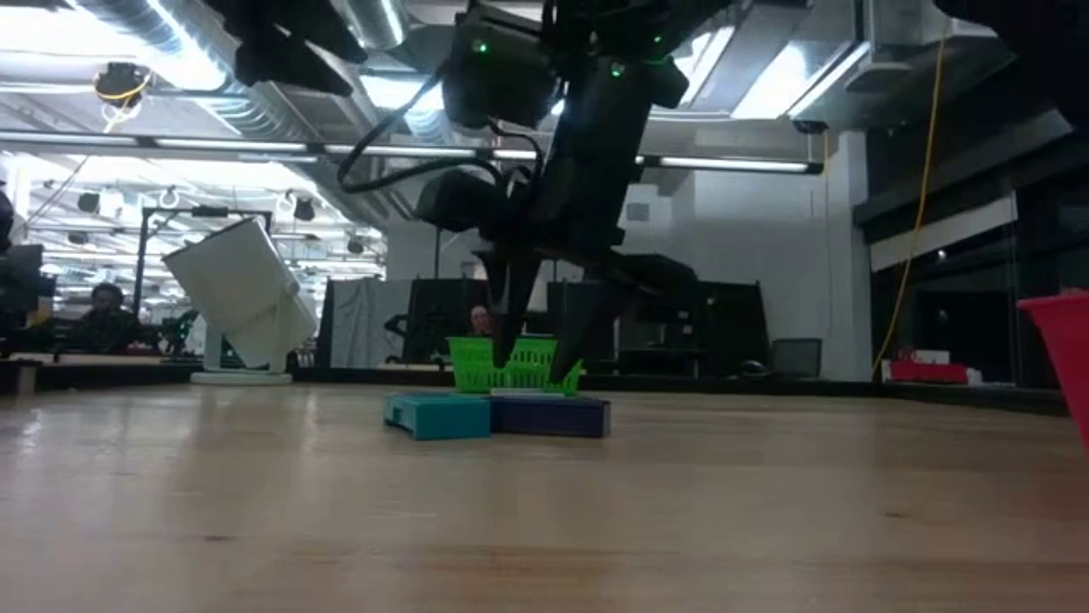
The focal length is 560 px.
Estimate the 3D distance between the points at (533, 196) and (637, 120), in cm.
8.3
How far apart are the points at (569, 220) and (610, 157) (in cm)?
4.8
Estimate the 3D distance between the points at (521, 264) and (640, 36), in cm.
17.0
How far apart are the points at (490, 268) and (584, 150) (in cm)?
9.3
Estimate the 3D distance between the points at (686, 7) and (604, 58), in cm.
6.4
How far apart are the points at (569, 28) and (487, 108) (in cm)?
7.1
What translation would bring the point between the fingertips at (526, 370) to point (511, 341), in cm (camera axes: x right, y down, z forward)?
-0.9, -2.0, -1.8
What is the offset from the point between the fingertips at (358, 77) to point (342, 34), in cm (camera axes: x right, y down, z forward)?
0.1, -1.8, -4.0
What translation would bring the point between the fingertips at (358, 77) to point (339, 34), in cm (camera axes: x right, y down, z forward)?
-0.1, -1.7, -4.2
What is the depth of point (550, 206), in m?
0.340
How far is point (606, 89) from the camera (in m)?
0.342
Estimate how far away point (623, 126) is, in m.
0.343
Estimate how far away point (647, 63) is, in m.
0.347
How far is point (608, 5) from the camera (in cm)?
33.6
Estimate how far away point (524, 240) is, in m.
0.330
